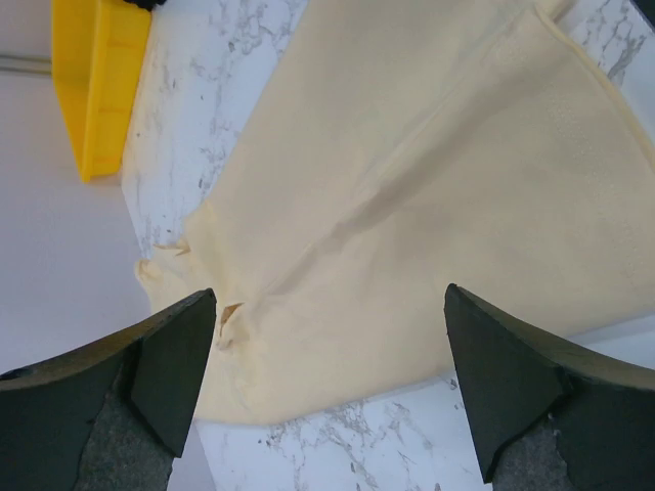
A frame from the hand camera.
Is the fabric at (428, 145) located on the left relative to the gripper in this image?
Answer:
No.
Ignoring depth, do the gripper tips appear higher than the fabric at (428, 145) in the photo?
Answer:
No.
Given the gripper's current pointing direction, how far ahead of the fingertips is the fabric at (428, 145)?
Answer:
Roughly 91 millimetres.
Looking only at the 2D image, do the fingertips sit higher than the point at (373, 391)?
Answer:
Yes.
